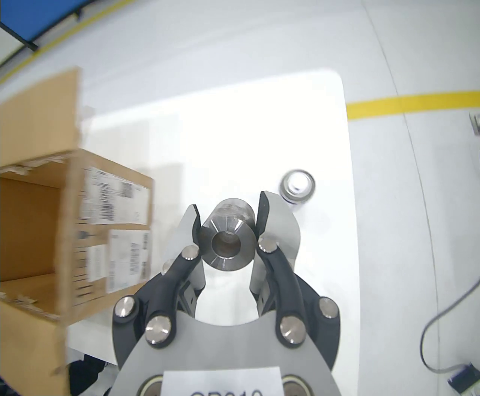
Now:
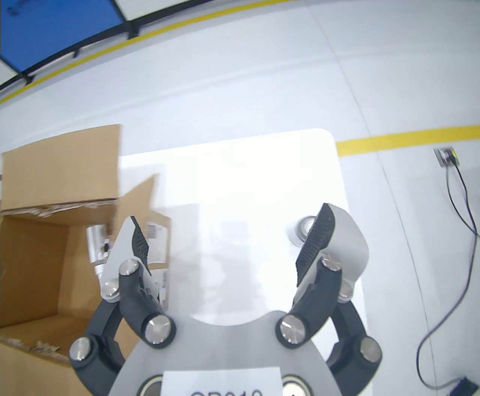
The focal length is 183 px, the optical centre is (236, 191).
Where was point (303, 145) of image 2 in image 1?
[305, 92]
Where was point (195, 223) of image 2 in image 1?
[178, 184]
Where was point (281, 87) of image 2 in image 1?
[297, 39]
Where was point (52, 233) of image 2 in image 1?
[43, 194]
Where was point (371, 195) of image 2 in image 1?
[392, 164]
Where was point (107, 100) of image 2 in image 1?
[110, 64]
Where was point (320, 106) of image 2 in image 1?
[342, 60]
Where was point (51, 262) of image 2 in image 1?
[44, 222]
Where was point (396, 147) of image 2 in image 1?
[426, 110]
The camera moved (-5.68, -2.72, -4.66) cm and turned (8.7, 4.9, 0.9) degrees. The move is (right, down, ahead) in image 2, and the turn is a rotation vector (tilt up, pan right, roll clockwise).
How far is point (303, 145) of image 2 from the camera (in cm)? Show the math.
In image 1: (305, 92)
Lens distortion: small
Without the rotation = (305, 92) rotated by (-8.7, -4.9, -0.9) degrees = (283, 127)
Shift in x = 283 - 303 = -20 px
Pixels from centre = 283 - 236 = 47 px
Depth = (focal length * move right - pixels from centre * move ahead) / shift = (183 * (-5.68) - 47 * (-4.66)) / (-20) = (-1039.44 - (-219.02)) / (-20) = -820.42 / (-20) = 41.0 cm
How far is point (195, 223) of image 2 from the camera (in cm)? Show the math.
In image 1: (178, 184)
Lens distortion: small
Without the rotation = (178, 184) rotated by (-8.7, -4.9, -0.9) degrees = (160, 213)
Shift in x = 160 - 195 = -35 px
Pixels from centre = 160 - 236 = -76 px
Depth = (focal length * move right - pixels from centre * move ahead) / shift = (183 * (-5.68) - (-76) * (-4.66)) / (-35) = (-1039.44 - 354.16) / (-35) = -1393.6 / (-35) = 39.8 cm
